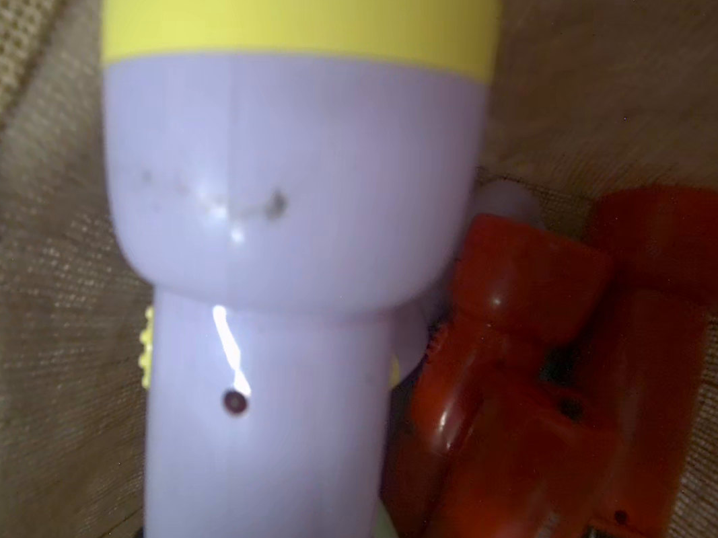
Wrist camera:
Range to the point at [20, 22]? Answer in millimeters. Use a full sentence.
In camera coordinates, the point at [20, 22] has a depth of 72 mm.
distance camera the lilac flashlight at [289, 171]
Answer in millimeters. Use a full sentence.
The lilac flashlight at [289, 171] appears at a camera distance of 50 mm.
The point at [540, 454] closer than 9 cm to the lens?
No.
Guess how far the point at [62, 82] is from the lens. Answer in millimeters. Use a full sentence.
The z-distance from the camera to the point at [62, 82] is 80 mm.
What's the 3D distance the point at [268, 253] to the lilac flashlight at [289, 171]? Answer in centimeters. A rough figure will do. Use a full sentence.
The lilac flashlight at [289, 171] lies at a distance from the point at [268, 253] of about 1 cm.
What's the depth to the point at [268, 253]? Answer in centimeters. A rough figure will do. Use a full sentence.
The camera is separated from the point at [268, 253] by 5 cm.
